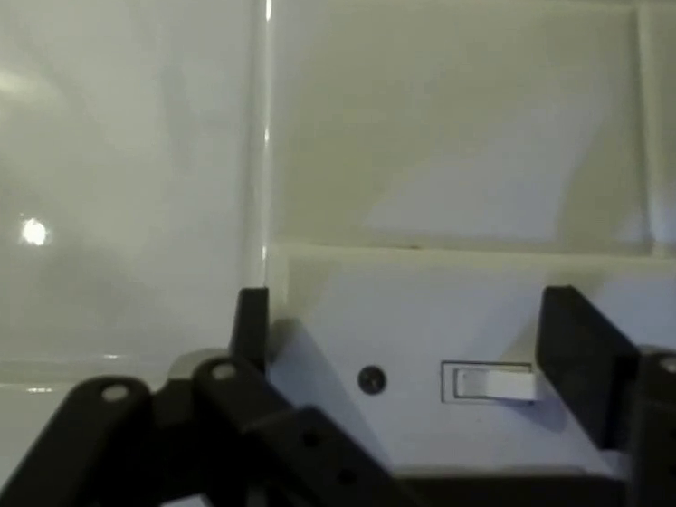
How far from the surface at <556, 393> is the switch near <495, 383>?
1.7 cm.
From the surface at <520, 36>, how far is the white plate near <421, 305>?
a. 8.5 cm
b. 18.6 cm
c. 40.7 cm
a
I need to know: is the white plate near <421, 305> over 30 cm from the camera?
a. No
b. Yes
a
